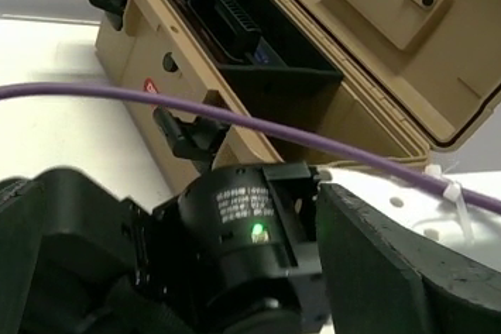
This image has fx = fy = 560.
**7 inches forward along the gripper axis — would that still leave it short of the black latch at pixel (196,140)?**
yes

